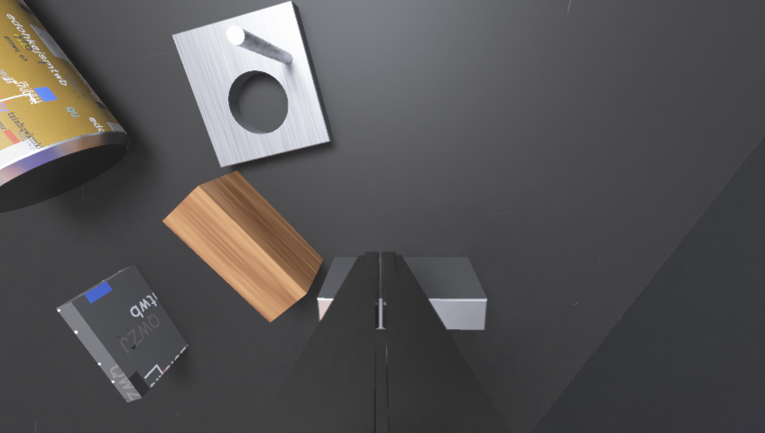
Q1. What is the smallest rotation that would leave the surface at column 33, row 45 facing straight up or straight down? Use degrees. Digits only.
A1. 87

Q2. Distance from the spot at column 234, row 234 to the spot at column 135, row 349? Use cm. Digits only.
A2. 11.0

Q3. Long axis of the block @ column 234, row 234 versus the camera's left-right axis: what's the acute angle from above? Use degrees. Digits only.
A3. 49

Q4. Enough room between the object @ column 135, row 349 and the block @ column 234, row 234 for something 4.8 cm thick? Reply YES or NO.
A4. YES

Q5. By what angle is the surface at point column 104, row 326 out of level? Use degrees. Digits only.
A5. 90

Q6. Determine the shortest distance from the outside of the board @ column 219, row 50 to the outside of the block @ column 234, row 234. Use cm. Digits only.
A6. 0.4

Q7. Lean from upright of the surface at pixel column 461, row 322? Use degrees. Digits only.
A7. 90

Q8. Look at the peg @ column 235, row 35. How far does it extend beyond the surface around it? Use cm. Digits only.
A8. 6.1

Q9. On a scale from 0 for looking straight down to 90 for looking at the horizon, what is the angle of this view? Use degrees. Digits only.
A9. 17

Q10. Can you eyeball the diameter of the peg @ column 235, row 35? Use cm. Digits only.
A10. 0.6

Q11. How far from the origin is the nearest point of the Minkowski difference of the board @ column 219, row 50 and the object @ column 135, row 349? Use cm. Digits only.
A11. 10.0

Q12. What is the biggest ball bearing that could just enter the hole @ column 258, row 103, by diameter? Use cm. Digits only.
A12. 3.3

